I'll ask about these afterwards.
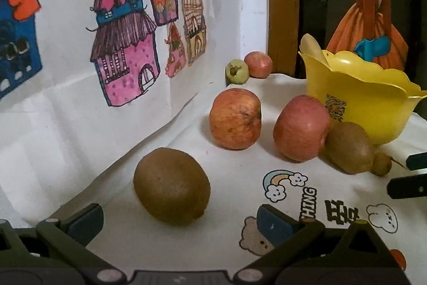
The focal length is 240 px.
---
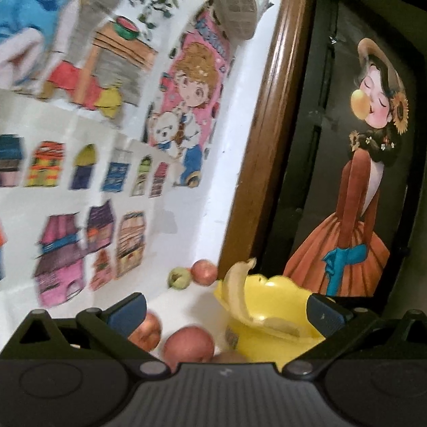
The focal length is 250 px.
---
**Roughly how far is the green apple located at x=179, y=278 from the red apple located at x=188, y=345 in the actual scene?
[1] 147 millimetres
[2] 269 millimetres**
2

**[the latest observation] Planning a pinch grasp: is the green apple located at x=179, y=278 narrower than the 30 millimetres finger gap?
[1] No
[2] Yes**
1

